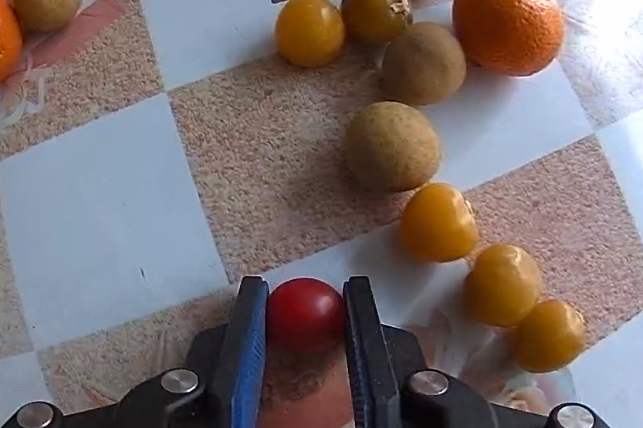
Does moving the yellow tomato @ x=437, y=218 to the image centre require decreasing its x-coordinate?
Yes
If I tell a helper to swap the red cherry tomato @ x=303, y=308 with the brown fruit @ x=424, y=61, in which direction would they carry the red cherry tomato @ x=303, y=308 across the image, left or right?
Right
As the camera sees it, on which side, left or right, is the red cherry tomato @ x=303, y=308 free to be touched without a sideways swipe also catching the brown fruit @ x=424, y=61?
Left
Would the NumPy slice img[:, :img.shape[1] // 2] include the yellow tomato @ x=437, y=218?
No
